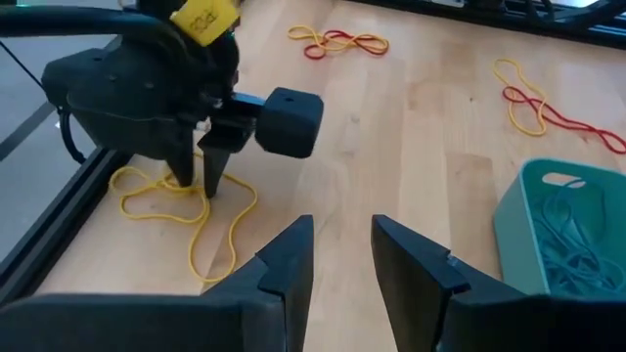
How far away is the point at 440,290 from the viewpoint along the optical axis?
0.202 ft

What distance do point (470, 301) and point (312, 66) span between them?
0.38m

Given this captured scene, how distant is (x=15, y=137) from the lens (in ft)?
4.15

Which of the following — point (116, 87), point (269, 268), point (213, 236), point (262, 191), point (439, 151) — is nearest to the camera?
point (269, 268)

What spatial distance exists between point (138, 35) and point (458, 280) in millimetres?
191

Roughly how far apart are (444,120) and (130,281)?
342mm

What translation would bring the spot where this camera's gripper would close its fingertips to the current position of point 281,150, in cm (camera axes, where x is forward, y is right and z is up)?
(10.5, -3.3, 3.9)

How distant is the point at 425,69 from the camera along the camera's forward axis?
1.358ft

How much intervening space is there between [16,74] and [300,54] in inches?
68.70

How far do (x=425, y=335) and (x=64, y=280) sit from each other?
26.5 cm

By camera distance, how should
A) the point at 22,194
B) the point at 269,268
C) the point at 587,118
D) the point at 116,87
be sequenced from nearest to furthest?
the point at 269,268 → the point at 116,87 → the point at 587,118 → the point at 22,194

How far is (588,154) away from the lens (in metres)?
0.34

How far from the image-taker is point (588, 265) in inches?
10.33

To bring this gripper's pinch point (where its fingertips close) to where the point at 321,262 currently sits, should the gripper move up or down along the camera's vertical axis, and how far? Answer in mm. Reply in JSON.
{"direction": "down", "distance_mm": 47}

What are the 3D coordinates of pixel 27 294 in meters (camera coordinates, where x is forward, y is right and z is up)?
(0.219, -0.201, -0.081)

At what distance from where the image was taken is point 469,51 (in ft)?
1.47

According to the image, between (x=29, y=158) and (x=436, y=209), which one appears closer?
(x=436, y=209)

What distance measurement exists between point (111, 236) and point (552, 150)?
1.443ft

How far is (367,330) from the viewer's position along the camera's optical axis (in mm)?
225

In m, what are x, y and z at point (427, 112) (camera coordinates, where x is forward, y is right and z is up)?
(0.365, 0.130, 0.076)

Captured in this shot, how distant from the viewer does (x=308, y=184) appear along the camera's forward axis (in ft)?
0.97

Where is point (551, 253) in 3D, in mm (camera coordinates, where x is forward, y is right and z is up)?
(266, 200, -64)

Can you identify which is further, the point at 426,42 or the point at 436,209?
the point at 426,42

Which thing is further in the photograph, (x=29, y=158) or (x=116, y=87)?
(x=29, y=158)

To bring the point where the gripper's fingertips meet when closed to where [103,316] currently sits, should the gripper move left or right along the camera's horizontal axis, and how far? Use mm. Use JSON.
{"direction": "left", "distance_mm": 34}

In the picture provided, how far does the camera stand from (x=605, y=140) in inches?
14.16

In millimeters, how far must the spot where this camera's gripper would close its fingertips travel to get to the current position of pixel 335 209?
172
